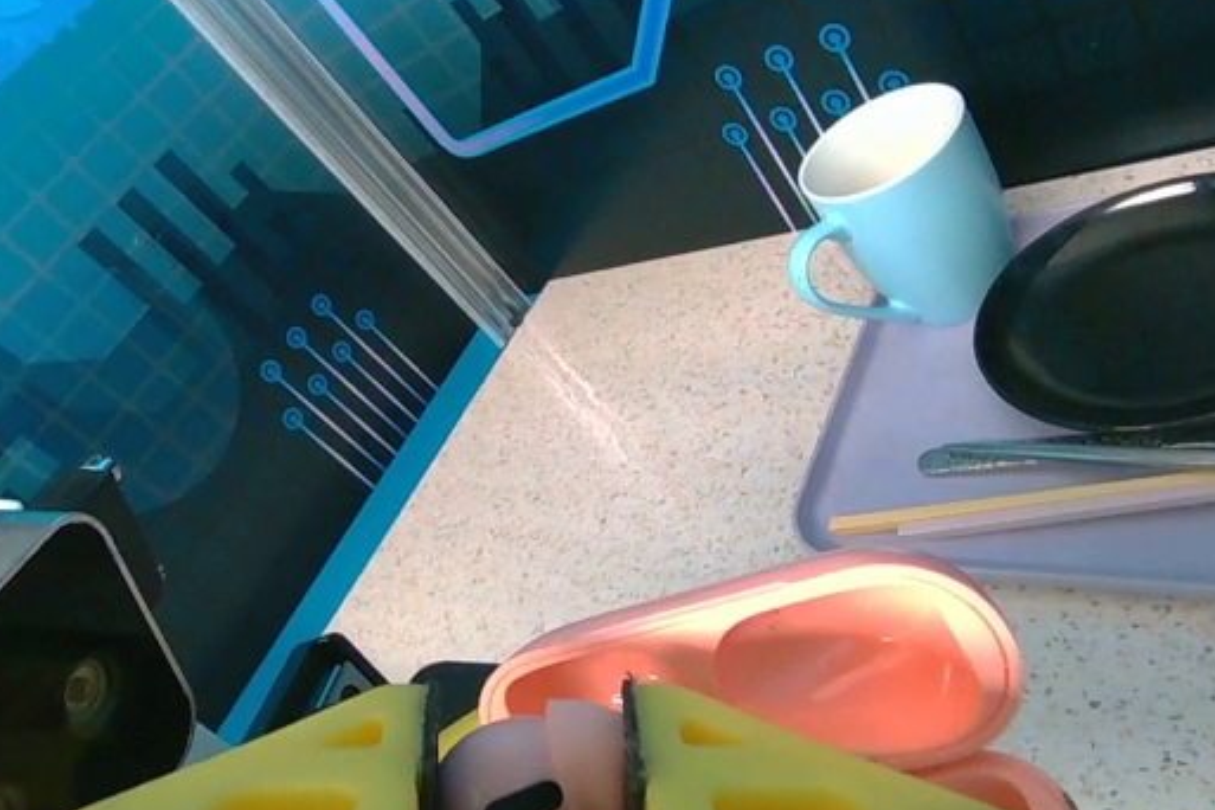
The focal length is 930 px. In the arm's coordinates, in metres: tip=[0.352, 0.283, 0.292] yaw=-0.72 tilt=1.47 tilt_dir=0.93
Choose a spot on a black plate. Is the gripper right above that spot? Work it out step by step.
Black plate: at (1126, 318)
Where the gripper would land: (531, 737)
Gap right in the picture ~ 0.139 m
Gap up in the picture ~ 0.300 m
Picture right, in the arm's axes = (cos(yaw), sin(yaw)) = (cos(-0.72), sin(-0.72)) = (0.752, -0.659)
Picture up, in the arm's axes = (-sin(yaw), cos(yaw)) = (0.659, 0.752)
Move = gap right * picture right + gap up * picture up = 0.139 * (0.752, -0.659) + 0.300 * (0.659, 0.752) = (0.302, 0.134) m
Goal = tip + move = (0.352, 0.283) + (0.302, 0.134) = (0.654, 0.417) m
Distance to move = sqrt(0.302**2 + 0.134**2) = 0.330 m
Lined up (within 0.02 m)? 0.330 >= 0.02, so no
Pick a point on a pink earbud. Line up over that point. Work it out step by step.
Pink earbud: at (531, 787)
Where the gripper would land: (531, 737)
Gap right in the picture ~ 0.002 m
Gap up in the picture ~ -0.009 m
Picture right, in the arm's axes = (cos(yaw), sin(yaw)) = (cos(-0.72), sin(-0.72)) = (0.752, -0.659)
Picture up, in the arm's axes = (-sin(yaw), cos(yaw)) = (0.659, 0.752)
Move = gap right * picture right + gap up * picture up = 0.002 * (0.752, -0.659) + (-0.009) * (0.659, 0.752) = (-0.004, -0.008) m
Goal = tip + move = (0.352, 0.283) + (-0.004, -0.008) = (0.348, 0.275) m
Distance to move = sqrt((-0.004)**2 + (-0.008)**2) = 0.009 m
Lined up before moving (within 0.02 m)? 0.009 < 0.02, so yes
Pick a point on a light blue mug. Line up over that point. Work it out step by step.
Light blue mug: at (901, 183)
Where the gripper would land: (531, 737)
Gap right in the picture ~ 0.091 m
Gap up in the picture ~ 0.346 m
Picture right, in the arm's axes = (cos(yaw), sin(yaw)) = (cos(-0.72), sin(-0.72)) = (0.752, -0.659)
Picture up, in the arm's axes = (-sin(yaw), cos(yaw)) = (0.659, 0.752)
Move = gap right * picture right + gap up * picture up = 0.091 * (0.752, -0.659) + 0.346 * (0.659, 0.752) = (0.296, 0.200) m
Goal = tip + move = (0.352, 0.283) + (0.296, 0.200) = (0.648, 0.483) m
Distance to move = sqrt(0.296**2 + 0.200**2) = 0.357 m
Lined up before moving (within 0.02 m)? 0.357 >= 0.02, so no
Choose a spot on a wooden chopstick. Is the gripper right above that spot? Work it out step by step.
Wooden chopstick: at (1121, 496)
Where the gripper would land: (531, 737)
Gap right in the picture ~ 0.091 m
Gap up in the picture ~ 0.216 m
Picture right, in the arm's axes = (cos(yaw), sin(yaw)) = (cos(-0.72), sin(-0.72)) = (0.752, -0.659)
Picture up, in the arm's axes = (-sin(yaw), cos(yaw)) = (0.659, 0.752)
Move = gap right * picture right + gap up * picture up = 0.091 * (0.752, -0.659) + 0.216 * (0.659, 0.752) = (0.211, 0.102) m
Goal = tip + move = (0.352, 0.283) + (0.211, 0.102) = (0.563, 0.385) m
Distance to move = sqrt(0.211**2 + 0.102**2) = 0.234 m
Lined up (within 0.02 m)? 0.234 >= 0.02, so no
